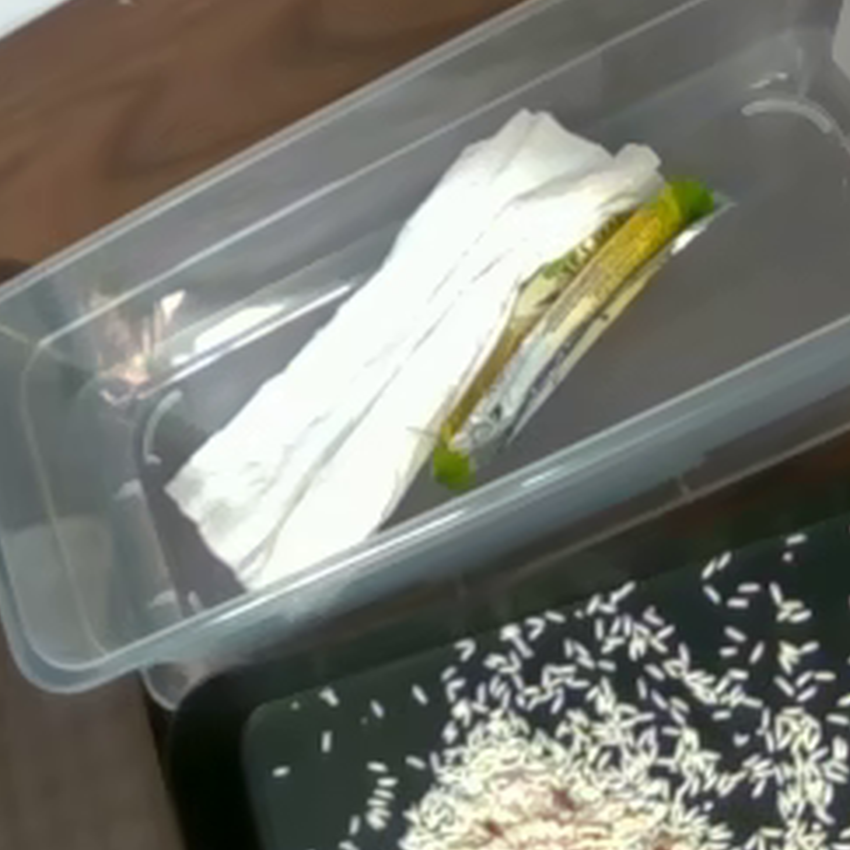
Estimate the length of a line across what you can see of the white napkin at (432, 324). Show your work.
Real span ≈ 19.4 cm
Edges: (226, 557), (592, 144)
Apparent span = √((592 − 226)² + (557 − 144)²) = 552 px
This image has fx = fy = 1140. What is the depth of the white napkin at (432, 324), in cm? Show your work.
Distance = focal length × real span / apparent span = 1140 × 19.4 / 552 = 40.1 cm
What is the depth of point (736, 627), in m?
0.369
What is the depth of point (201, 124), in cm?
48.3
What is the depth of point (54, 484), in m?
0.385
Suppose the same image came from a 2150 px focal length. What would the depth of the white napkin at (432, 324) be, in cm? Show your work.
Distance = focal length × real span / apparent span = 2150 × 19.4 / 552 = 75.6 cm
